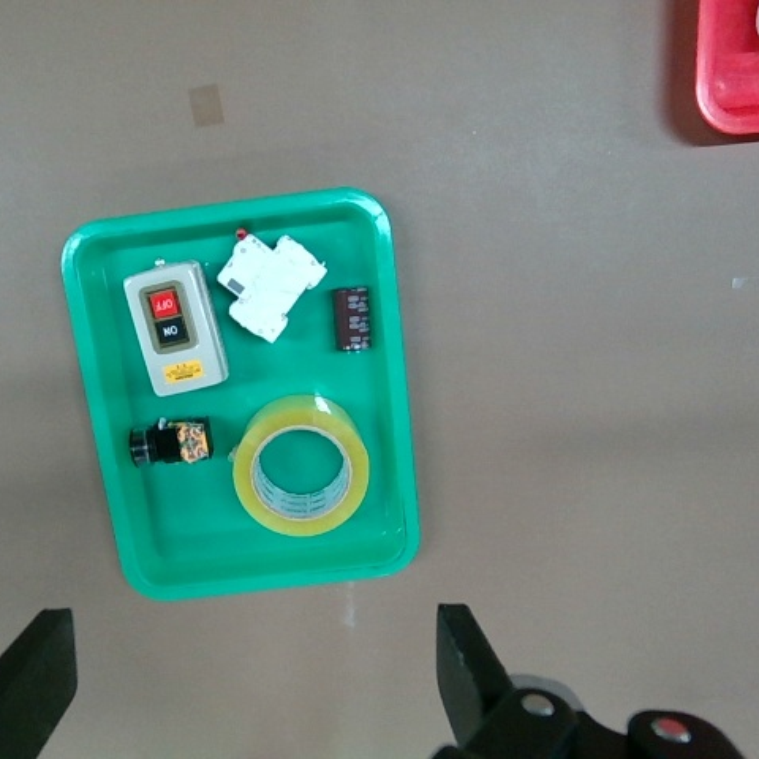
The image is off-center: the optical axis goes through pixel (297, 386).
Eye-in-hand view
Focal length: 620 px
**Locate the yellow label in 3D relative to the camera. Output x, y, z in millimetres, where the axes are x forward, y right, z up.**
[478, -85, 12]

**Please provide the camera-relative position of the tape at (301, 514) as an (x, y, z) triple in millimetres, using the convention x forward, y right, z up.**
[514, 3, -107]

